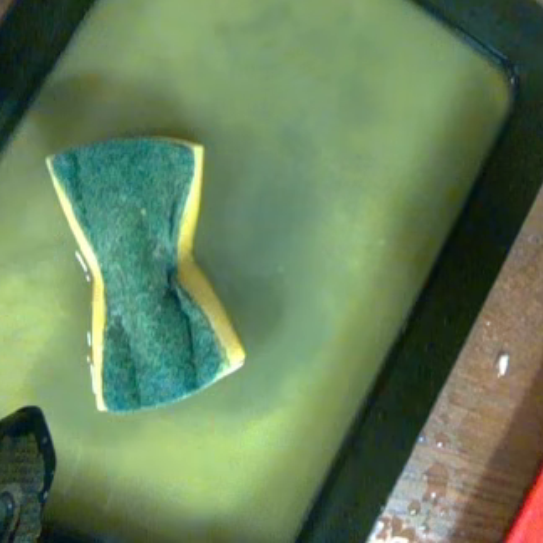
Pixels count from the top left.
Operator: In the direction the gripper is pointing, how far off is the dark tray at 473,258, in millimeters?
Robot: 127mm
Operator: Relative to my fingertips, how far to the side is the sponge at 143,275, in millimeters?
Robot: Left 60mm
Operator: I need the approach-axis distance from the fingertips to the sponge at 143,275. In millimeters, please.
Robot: 88mm
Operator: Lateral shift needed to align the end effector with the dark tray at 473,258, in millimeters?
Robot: Right 61mm
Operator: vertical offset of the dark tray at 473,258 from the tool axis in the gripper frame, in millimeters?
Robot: Down 32mm
